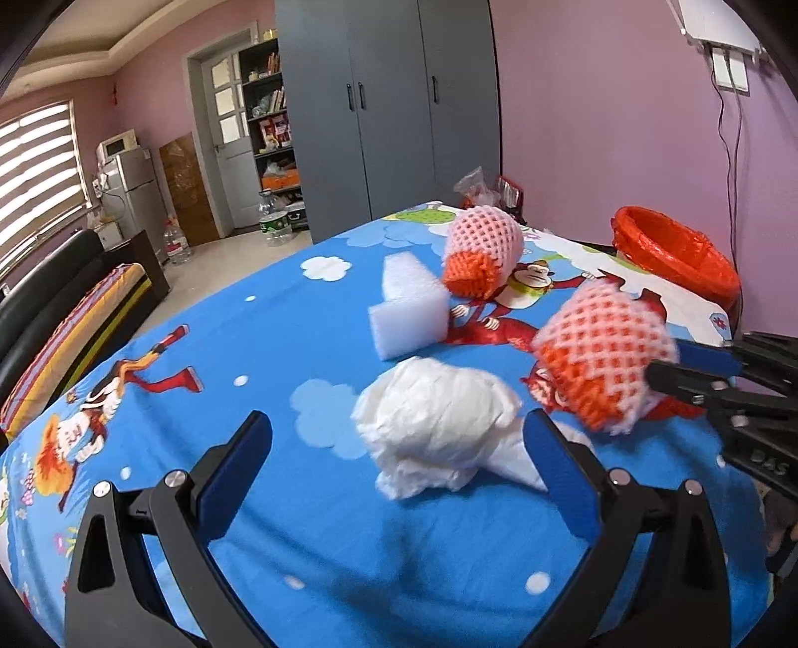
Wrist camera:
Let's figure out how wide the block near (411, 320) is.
0.063 m
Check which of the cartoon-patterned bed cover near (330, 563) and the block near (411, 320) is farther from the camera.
the block
